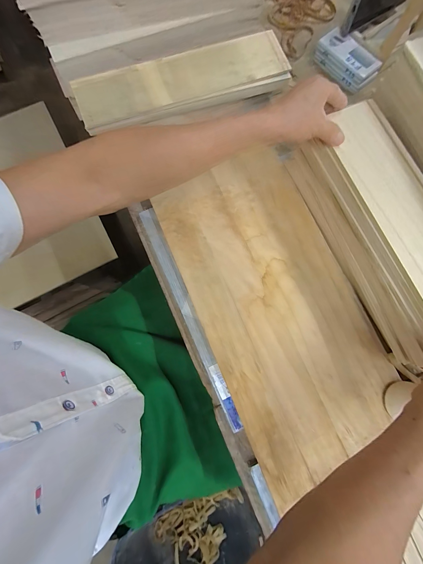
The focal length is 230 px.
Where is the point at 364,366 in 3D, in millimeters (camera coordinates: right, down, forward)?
(241, 134, 368)

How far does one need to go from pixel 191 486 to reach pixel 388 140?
649 millimetres

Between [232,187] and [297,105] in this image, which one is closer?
[297,105]

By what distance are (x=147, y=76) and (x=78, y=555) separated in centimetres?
59.3

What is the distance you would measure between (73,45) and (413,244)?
0.611 meters

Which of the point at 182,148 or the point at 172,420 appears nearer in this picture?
the point at 182,148

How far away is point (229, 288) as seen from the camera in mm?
386

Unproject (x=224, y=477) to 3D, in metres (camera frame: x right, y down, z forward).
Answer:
(0.023, 0.353, 0.421)

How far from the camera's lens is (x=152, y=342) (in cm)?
43.6

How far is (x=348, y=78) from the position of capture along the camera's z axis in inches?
18.87

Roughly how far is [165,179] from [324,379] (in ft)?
1.212

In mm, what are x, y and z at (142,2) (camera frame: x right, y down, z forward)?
(-109, -439, 366)

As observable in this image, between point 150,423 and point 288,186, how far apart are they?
0.476 m

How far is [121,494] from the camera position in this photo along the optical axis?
316 millimetres

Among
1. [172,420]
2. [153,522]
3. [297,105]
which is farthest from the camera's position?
[153,522]

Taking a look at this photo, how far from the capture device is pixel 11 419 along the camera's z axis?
0.580 feet

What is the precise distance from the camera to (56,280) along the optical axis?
712 mm

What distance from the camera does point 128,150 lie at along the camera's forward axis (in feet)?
0.817

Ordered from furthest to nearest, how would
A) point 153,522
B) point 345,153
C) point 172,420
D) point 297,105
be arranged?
1. point 153,522
2. point 172,420
3. point 345,153
4. point 297,105

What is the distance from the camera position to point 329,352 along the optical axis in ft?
1.208

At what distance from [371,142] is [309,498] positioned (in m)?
0.444

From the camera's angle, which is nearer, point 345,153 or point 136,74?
point 345,153

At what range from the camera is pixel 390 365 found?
0.370 m
